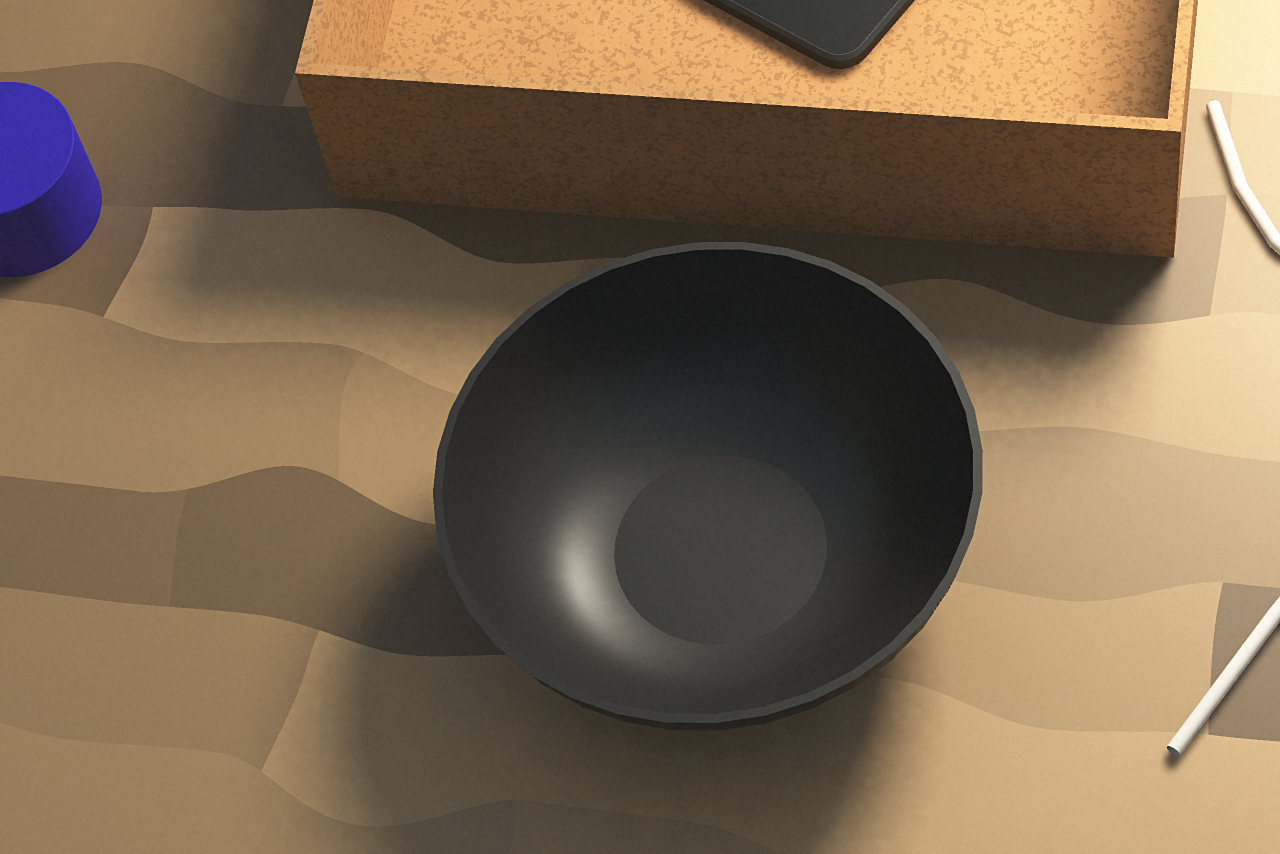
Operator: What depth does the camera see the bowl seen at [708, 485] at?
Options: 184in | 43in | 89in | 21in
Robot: 43in
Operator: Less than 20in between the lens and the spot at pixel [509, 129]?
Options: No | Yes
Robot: No
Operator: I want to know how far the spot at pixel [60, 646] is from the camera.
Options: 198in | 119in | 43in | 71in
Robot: 43in
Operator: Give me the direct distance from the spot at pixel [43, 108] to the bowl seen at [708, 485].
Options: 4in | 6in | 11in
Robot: 11in
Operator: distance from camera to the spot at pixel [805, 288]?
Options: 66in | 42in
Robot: 42in
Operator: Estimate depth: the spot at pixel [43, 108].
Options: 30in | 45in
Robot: 45in
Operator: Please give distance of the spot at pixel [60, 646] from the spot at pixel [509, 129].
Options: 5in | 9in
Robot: 9in
